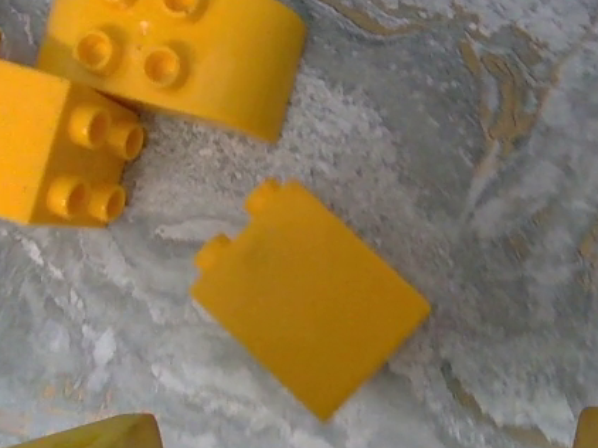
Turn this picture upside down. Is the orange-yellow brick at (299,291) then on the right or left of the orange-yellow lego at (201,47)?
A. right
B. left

B

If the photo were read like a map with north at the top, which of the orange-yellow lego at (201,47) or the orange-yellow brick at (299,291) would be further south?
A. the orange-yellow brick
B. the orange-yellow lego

A

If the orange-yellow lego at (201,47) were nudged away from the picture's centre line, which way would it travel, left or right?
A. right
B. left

B

